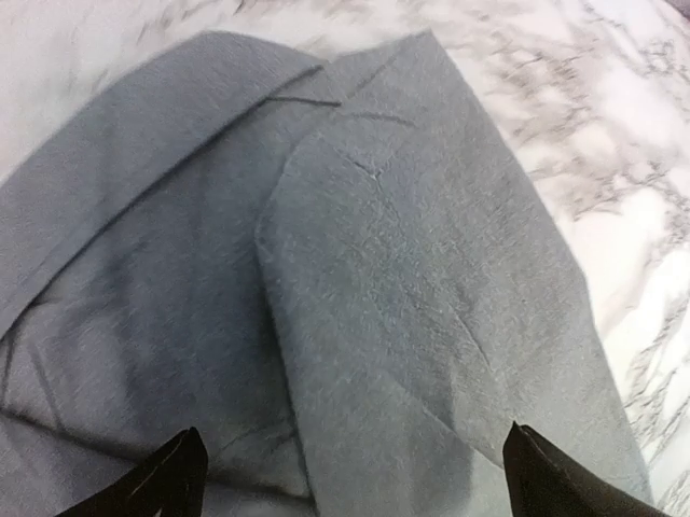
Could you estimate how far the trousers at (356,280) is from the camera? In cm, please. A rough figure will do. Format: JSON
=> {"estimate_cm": 13}
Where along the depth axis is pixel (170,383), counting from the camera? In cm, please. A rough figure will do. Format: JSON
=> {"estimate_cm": 11}
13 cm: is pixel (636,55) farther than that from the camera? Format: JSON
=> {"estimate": true}
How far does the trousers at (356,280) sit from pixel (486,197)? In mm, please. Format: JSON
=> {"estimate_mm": 66}
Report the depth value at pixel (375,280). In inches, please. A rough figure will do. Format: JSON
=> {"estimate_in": 5}
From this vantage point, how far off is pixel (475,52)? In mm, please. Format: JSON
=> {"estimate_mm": 142}
